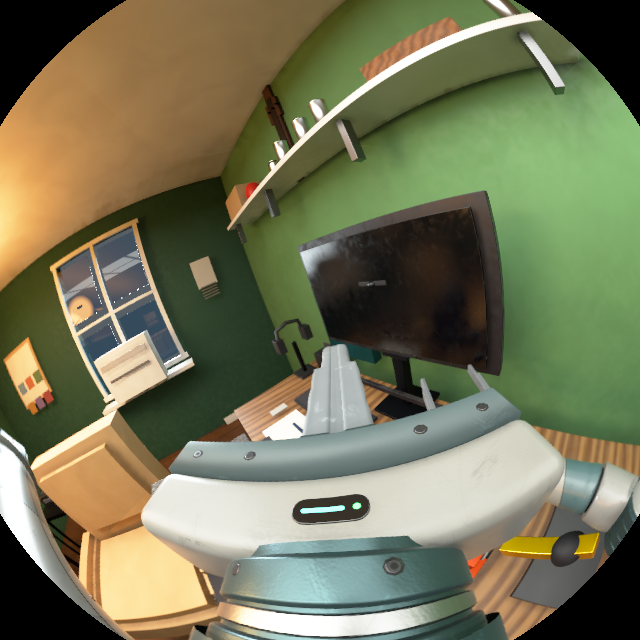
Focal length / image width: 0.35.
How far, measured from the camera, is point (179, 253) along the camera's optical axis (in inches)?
78.66

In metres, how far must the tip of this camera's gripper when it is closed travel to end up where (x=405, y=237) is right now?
0.464

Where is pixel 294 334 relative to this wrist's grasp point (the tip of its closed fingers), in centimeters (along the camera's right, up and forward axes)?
(-27.8, -11.5, 210.7)

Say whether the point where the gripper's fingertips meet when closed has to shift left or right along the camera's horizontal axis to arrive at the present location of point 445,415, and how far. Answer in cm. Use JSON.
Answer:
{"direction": "right", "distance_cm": 2.7}

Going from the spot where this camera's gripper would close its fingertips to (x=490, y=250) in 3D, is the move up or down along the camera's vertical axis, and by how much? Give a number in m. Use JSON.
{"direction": "up", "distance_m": 0.190}

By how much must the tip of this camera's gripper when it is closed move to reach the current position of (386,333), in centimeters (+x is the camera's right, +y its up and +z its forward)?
(21.5, -1.2, 55.2)

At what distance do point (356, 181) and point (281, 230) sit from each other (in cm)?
85.0

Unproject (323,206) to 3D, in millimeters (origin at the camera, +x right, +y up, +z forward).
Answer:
(20, 646, 1172)

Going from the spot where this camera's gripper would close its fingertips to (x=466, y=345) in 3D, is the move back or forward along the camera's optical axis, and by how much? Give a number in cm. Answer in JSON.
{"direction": "forward", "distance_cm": 31.3}

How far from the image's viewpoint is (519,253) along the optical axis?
0.524 meters

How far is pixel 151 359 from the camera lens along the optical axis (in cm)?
162.8

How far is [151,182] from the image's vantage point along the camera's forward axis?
146.4 cm

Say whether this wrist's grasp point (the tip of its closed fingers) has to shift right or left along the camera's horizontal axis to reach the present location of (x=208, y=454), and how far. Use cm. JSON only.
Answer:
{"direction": "left", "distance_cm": 5.8}

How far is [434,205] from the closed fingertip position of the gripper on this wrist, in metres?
0.471

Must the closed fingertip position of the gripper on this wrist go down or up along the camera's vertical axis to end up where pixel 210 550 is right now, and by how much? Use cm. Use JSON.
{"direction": "down", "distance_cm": 2.4}

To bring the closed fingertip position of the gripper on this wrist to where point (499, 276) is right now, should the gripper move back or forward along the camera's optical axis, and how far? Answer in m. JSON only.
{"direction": "forward", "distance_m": 0.188}

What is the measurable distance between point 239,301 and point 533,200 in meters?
2.583

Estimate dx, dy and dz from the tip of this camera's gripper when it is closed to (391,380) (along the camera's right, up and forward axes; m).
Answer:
(0.451, -0.360, 1.181)

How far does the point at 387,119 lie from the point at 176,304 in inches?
92.87

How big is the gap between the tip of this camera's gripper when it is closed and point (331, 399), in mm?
91
